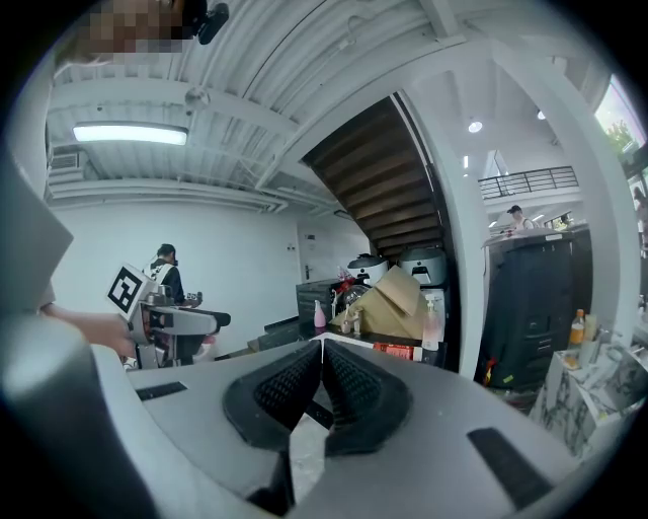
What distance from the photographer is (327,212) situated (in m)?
3.520

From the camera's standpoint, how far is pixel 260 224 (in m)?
2.742

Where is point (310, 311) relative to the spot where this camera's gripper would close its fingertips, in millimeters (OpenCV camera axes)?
(-134, 440, 1384)

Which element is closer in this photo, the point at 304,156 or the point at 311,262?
the point at 304,156

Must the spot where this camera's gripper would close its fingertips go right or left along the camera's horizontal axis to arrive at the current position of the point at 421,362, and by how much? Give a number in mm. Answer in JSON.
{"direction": "right", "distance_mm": 400}

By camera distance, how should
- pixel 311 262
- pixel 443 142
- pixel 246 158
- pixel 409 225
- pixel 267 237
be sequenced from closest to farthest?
1. pixel 443 142
2. pixel 246 158
3. pixel 409 225
4. pixel 267 237
5. pixel 311 262

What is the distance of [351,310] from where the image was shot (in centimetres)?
97.9

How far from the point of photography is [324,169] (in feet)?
6.530

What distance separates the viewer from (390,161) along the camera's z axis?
1.572 meters

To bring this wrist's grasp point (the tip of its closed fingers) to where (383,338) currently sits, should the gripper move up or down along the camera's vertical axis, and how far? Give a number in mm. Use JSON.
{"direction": "down", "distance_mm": 376}

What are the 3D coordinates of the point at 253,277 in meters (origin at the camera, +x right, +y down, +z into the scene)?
(-1.252, 0.257, 2.551)

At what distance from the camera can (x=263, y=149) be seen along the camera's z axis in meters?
1.659

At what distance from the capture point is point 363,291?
4.127 feet

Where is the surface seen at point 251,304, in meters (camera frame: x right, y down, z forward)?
(-1.267, 0.729, 2.461)

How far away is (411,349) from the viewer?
525mm

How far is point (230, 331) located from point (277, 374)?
9.137ft

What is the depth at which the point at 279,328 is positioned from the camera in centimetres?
263.7

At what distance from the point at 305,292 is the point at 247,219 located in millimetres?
1949

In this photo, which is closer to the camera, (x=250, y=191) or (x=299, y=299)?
(x=299, y=299)

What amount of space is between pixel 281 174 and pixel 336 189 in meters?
0.936

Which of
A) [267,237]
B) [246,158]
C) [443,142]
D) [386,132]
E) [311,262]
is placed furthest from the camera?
[311,262]

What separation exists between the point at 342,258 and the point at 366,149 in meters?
2.897

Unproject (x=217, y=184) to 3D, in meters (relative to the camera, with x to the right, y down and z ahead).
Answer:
(-1.849, -1.342, 2.147)

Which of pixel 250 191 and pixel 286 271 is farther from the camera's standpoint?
pixel 286 271

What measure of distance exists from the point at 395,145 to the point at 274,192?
186.1cm

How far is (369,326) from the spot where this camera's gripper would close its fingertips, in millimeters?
916

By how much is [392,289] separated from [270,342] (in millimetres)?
800
